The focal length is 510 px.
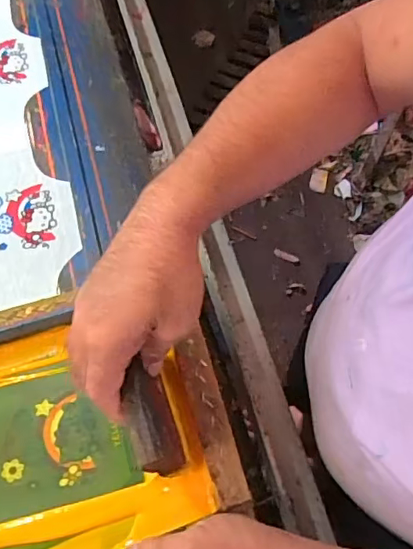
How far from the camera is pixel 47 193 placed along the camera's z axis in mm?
579

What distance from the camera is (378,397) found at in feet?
1.237

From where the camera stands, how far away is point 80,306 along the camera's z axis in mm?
374

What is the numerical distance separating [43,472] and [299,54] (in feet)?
1.359

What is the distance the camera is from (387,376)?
37.1cm

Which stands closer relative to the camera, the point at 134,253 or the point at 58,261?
the point at 134,253

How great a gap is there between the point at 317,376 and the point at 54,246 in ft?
0.998

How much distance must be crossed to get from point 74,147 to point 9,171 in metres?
0.076

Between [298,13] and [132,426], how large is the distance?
1.958m

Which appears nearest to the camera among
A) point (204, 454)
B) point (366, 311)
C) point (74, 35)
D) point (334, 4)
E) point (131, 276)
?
point (131, 276)

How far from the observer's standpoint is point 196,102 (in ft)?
7.166

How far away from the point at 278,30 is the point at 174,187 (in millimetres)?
1828

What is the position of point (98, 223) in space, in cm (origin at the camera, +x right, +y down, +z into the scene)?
(-11.8, -5.9, 57.4)

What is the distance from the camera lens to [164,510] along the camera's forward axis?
1.483ft

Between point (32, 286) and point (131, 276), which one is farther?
point (32, 286)

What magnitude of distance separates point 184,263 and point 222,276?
19.5 cm

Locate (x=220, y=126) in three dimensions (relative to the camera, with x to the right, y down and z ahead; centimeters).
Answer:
(1.2, -11.4, 37.8)

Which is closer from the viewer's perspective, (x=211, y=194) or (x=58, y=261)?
(x=211, y=194)

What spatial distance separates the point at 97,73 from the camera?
2.214 ft

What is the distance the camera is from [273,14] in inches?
74.84

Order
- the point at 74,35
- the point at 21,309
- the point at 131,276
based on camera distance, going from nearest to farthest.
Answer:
the point at 131,276 < the point at 21,309 < the point at 74,35

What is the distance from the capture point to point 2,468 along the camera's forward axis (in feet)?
1.539

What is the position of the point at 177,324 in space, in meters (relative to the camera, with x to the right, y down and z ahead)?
(-0.019, 0.033, 0.363)
